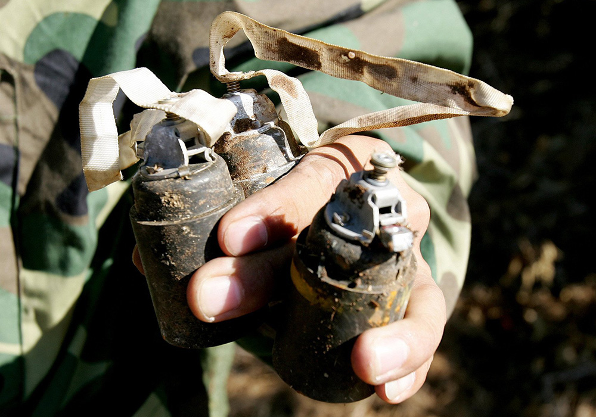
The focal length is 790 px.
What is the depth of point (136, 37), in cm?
36.2
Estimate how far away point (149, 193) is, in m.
0.256
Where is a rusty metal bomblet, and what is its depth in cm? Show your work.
Location: (345, 285)
Edges: (306, 395), (388, 154)
Apparent size = sqrt((388 - 306)**2 + (395 - 154)**2) = 255 px
Actual size ~ 8.0 cm
Distance = focal length * actual size / apparent size = 790 * 8.0 / 255 = 24.8 cm
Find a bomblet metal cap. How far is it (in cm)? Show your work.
Location: (371, 207)
Edges: (360, 172), (389, 249)
Apparent size = sqrt((389 - 360)**2 + (249 - 172)**2) = 82 px
Actual size ~ 2.5 cm
Distance = focal length * actual size / apparent size = 790 * 2.5 / 82 = 24.1 cm
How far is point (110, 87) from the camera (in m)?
0.278
